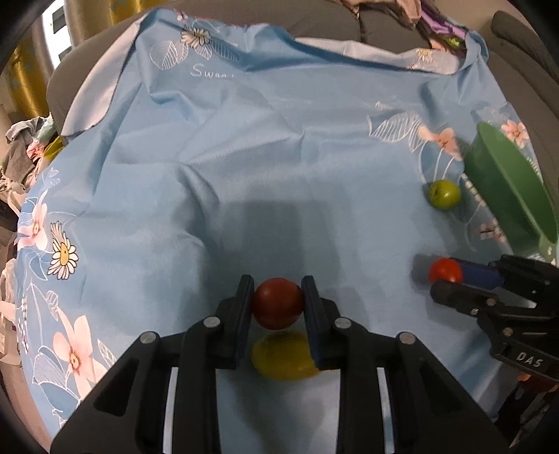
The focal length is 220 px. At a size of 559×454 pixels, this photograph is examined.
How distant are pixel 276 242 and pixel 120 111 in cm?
33.1

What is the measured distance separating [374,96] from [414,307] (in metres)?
0.331

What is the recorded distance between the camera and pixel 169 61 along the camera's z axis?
0.837 feet

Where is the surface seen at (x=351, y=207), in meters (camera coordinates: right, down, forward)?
(0.063, -0.018, 0.181)

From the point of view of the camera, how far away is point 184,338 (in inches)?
2.58

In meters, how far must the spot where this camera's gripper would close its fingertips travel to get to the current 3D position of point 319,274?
0.036

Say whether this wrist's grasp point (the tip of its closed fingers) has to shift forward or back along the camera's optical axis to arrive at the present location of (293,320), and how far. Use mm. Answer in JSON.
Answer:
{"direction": "back", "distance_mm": 25}

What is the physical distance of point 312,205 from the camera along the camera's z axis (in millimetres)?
180

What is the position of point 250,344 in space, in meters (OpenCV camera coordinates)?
(-0.020, 0.076, 0.125)

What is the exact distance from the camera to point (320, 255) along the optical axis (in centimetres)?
16.0

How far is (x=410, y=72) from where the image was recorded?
1.237 ft

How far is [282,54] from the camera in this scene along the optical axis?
321 millimetres

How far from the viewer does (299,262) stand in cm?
15.6

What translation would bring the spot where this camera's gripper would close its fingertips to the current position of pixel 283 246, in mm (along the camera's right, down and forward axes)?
(2, -21, 31)

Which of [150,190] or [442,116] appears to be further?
[442,116]

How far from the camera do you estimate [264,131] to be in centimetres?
18.1

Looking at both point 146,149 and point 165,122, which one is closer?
point 146,149

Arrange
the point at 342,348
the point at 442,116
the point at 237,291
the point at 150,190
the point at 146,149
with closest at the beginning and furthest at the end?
the point at 342,348 < the point at 237,291 < the point at 150,190 < the point at 146,149 < the point at 442,116

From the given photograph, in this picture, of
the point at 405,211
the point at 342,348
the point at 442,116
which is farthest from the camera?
the point at 442,116

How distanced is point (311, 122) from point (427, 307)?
0.202 m

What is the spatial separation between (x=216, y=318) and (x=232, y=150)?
13.9 centimetres

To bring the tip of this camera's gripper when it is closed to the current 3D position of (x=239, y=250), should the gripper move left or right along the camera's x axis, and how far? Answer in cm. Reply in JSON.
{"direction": "left", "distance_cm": 3.0}

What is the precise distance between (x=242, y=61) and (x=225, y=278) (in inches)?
15.34

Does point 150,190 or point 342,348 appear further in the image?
point 150,190

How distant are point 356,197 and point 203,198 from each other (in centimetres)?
13.3

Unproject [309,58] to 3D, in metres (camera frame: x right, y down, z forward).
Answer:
(0.063, -0.362, 0.348)

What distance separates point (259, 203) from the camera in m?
0.179
